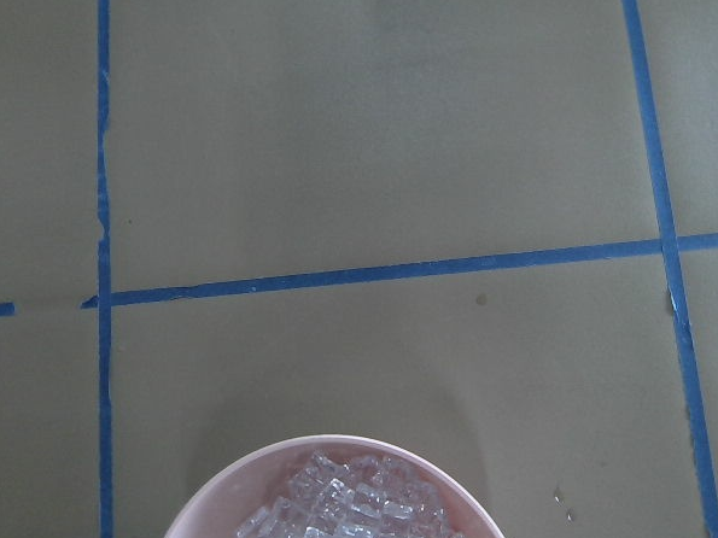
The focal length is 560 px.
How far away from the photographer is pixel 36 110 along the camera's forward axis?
1.461ft

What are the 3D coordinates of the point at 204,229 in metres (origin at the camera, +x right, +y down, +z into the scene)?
(-0.115, -0.029, 0.417)

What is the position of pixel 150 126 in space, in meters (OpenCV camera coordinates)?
(-0.162, -0.111, 0.433)

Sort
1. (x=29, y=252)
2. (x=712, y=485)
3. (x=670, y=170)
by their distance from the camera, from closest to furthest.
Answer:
(x=712, y=485) → (x=670, y=170) → (x=29, y=252)

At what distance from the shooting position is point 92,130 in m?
0.44

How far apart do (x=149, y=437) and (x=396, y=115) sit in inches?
11.60

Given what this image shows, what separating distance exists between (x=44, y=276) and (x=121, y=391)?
108 mm

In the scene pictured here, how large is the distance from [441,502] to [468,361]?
0.09 meters

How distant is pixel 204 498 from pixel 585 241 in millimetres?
291

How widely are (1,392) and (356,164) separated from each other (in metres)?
0.32

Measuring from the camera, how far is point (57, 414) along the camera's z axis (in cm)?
41.2

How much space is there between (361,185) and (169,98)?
6.58 inches

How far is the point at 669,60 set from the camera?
39.5 cm

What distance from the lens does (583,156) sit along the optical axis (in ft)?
1.29

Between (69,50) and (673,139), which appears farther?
(69,50)

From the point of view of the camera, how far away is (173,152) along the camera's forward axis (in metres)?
0.43

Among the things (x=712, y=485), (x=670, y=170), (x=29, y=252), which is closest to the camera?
(x=712, y=485)

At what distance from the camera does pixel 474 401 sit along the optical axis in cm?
38.1

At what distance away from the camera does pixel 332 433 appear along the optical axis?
0.39 metres

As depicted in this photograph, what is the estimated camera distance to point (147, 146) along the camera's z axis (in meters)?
0.43

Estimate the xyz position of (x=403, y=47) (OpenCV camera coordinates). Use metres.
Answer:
(0.034, -0.167, 0.418)

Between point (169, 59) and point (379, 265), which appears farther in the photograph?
point (169, 59)

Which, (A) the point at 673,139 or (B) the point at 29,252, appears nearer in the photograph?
(A) the point at 673,139
